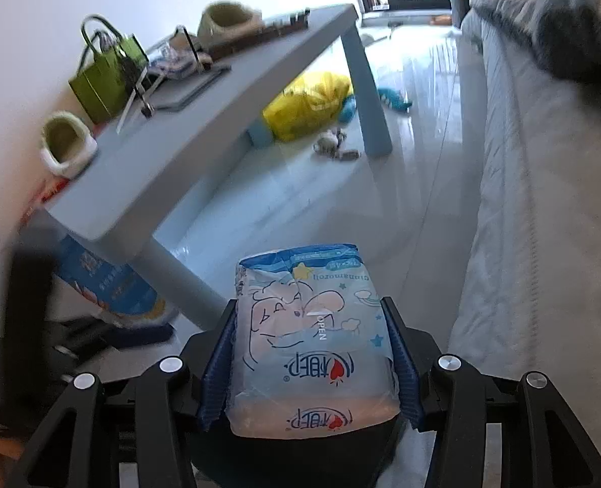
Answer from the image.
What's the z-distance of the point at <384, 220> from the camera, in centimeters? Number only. 73.7
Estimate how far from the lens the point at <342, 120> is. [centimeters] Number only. 103.1
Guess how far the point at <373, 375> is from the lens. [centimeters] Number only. 8.8
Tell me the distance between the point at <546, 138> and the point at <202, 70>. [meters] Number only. 0.545
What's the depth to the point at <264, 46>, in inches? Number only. 18.7
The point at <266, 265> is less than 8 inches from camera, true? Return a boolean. True
